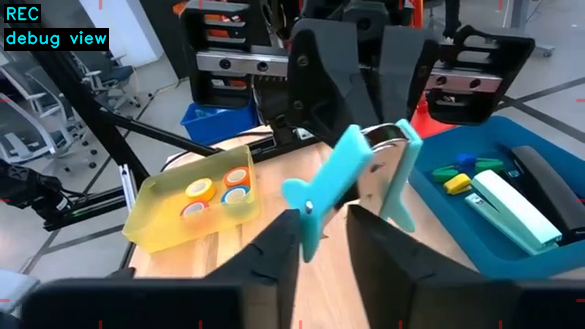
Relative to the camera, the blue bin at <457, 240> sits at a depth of 0.404 meters.
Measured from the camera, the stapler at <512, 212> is 0.373 meters away.
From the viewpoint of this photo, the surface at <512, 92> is 2.235 meters away.
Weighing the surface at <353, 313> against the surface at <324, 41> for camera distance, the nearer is the surface at <324, 41>.
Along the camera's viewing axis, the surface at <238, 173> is 0.665 meters out.
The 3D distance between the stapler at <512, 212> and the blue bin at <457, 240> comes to 0.075 meters.
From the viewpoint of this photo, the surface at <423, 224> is 0.452 meters away.
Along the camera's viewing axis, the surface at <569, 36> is 2.695 meters out.
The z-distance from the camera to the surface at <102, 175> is 2.940 meters.
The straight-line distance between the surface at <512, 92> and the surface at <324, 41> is 2.718 meters.
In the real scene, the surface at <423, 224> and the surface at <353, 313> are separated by 0.173 meters, point to point.
